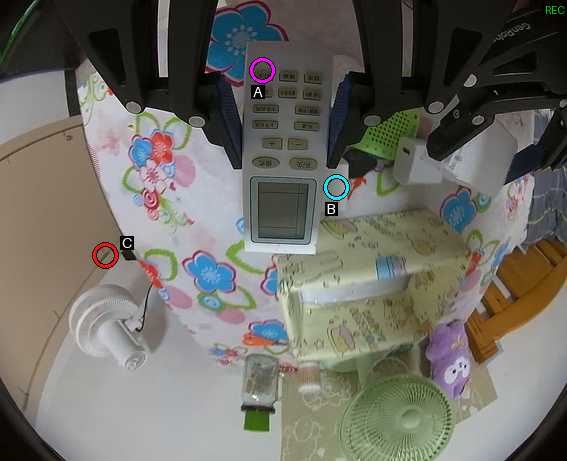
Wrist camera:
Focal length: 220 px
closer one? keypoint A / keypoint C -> keypoint A
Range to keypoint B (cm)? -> 19.4 cm
